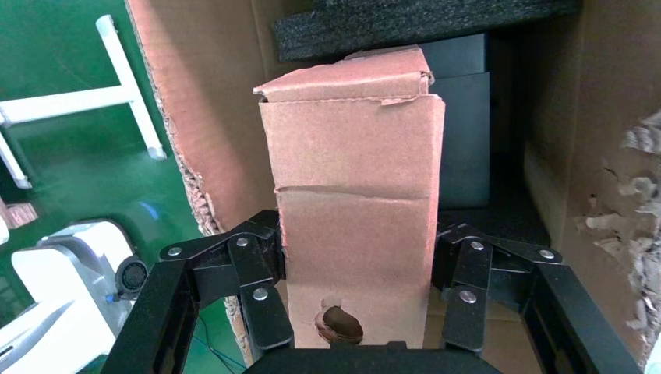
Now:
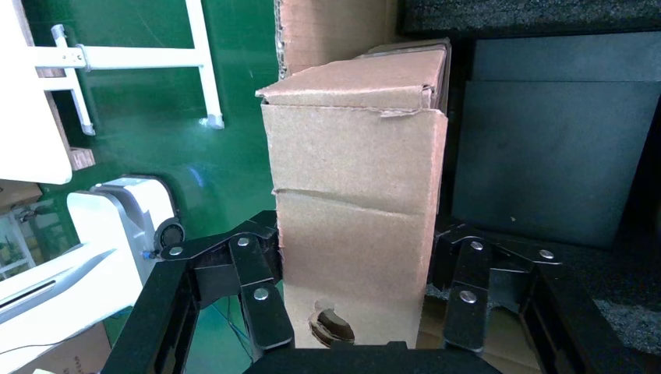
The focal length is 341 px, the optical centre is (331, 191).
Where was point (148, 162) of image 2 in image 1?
[95, 205]
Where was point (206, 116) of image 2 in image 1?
[146, 149]
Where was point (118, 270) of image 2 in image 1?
[81, 321]
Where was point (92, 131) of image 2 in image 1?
[27, 184]
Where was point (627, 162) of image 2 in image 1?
[482, 136]
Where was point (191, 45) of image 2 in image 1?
[117, 82]
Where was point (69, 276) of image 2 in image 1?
[28, 338]
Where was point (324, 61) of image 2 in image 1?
[204, 102]
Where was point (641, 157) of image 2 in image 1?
[491, 131]
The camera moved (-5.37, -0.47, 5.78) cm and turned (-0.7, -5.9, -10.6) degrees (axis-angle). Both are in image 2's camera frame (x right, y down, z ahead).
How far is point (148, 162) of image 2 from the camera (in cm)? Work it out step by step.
In image 1: (95, 205)
Lens distortion: small
Without the rotation = (95, 205) rotated by (0.7, 5.9, 10.6) degrees = (145, 162)
Disparity in x = 145 - 148 = -3 px, too small to triangulate
Depth ≈ 174.2 cm
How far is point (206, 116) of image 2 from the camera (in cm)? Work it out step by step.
In image 1: (146, 149)
Lens distortion: small
Without the rotation = (146, 149) rotated by (0.7, 5.9, 10.6) degrees = (199, 118)
Disparity in x = 199 - 206 = -7 px, too small to triangulate
Depth ≈ 140.1 cm
